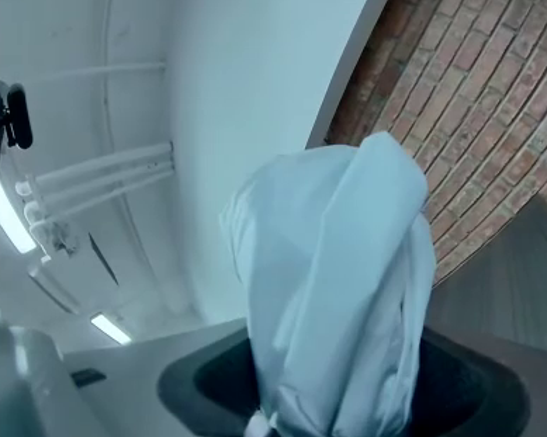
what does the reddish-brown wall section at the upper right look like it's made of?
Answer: brick
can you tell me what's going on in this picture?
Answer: a pale, folded fabric-like bundle sits in front of a black gripper, in a tilted view of a room with white walls, overhead pipes and a patch of exposed masonry.
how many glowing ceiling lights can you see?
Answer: two
Guess how far the spot at pixel column 442, row 196 is from the lens. Answer in centimeters. Digits only.
Answer: 52.3
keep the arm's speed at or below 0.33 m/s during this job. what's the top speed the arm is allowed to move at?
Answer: 0.33 m/s
